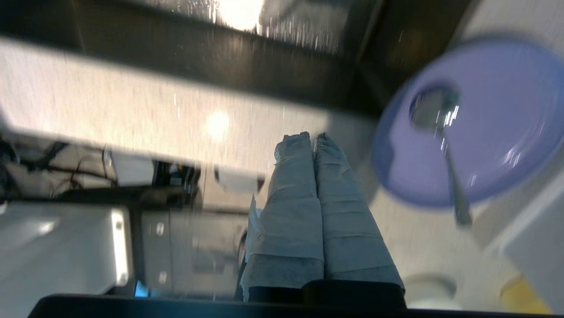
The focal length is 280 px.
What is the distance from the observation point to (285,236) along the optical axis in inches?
3.16

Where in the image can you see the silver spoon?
[444,145]

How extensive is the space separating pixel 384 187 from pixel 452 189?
86 millimetres

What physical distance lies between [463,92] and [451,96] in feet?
0.046

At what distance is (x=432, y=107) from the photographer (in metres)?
0.292

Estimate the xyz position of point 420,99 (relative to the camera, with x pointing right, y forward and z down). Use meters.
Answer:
(0.137, 0.282, -0.061)

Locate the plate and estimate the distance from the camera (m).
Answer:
(498, 145), 0.325 m

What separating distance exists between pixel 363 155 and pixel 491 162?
0.501 feet

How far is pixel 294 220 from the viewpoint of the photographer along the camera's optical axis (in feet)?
0.278

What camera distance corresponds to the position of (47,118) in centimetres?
28.8

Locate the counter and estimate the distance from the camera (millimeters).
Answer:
(132, 119), 295 millimeters

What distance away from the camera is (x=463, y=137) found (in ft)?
1.060

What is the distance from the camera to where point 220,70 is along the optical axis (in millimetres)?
325

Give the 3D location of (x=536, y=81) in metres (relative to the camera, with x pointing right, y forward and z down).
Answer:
(0.250, 0.277, -0.078)

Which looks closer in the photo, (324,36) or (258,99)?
(258,99)

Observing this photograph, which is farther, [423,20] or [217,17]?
[217,17]

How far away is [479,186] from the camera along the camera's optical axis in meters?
0.340

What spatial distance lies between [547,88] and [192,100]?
360 millimetres

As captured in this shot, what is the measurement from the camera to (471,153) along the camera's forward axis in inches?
13.08
